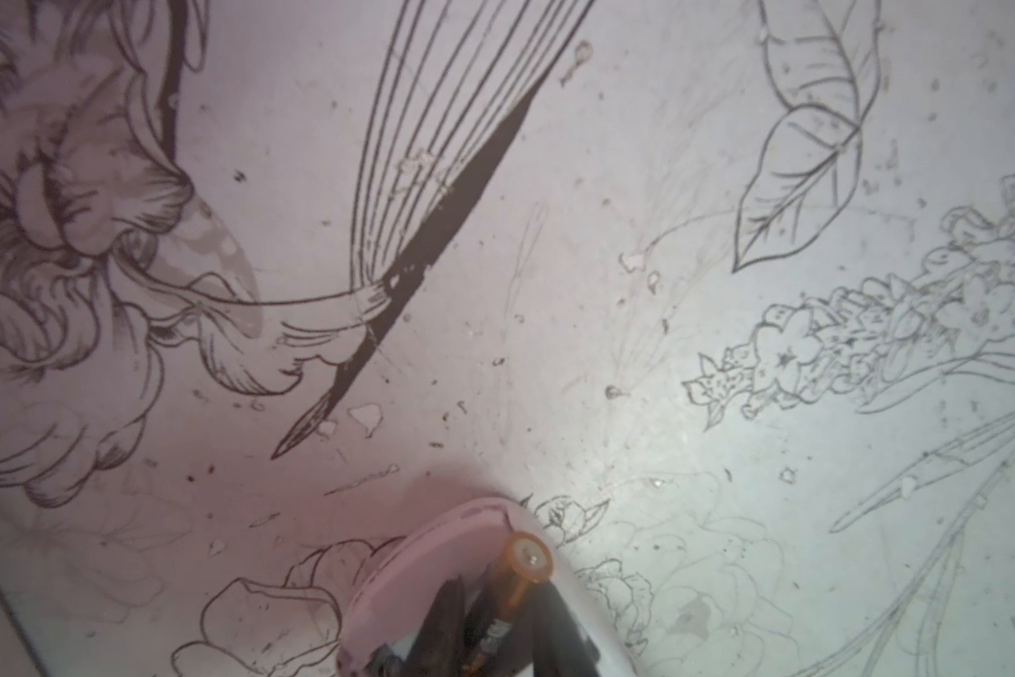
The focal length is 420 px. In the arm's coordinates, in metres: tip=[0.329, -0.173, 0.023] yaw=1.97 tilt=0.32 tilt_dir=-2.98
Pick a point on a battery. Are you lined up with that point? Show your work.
Battery: pixel (523, 569)
Where the gripper would land: (493, 610)
Error right in the picture ≈ 0.006 m
Error up in the picture ≈ 0.014 m
Picture right, in the arm's axes = (cos(yaw), sin(yaw)) = (cos(1.97), sin(1.97)) = (-0.389, 0.921)
Picture up, in the arm's axes = (-sin(yaw), cos(yaw)) = (-0.921, -0.389)
Move = error right × picture right + error up × picture up = 0.006 × (-0.389, 0.921) + 0.014 × (-0.921, -0.389) = (-0.015, 0.000) m
Goal = tip + move = (0.329, -0.173) + (-0.015, 0.000) = (0.314, -0.173) m
Length of the move = √((-0.015)² + 0.000²) = 0.015 m
Lined up (within 0.02 m)? 0.015 < 0.02, so yes
